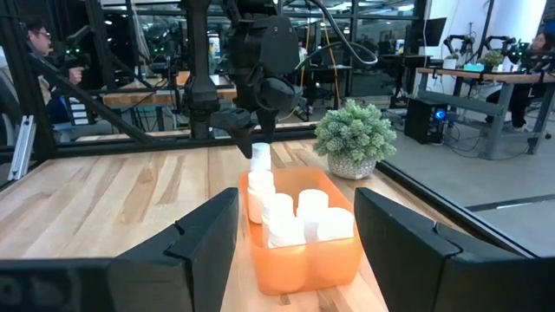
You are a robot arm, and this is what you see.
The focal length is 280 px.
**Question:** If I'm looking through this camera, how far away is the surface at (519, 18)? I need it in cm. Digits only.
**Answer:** 362

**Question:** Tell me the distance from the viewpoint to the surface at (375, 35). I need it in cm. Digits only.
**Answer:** 433

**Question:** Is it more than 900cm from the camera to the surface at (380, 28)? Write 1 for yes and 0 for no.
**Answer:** 0

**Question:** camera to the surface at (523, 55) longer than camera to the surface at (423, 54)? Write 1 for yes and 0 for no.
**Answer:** 0

